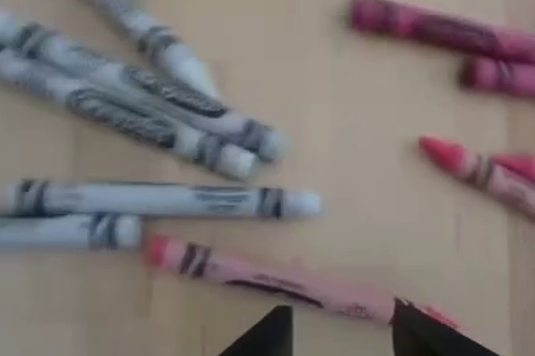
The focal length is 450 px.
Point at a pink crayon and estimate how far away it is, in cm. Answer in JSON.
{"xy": [177, 255], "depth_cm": 12.1}
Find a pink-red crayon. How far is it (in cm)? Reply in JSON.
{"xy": [488, 75], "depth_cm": 13.6}
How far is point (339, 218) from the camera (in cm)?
13.1
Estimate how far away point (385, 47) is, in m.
0.137
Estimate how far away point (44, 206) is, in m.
0.112
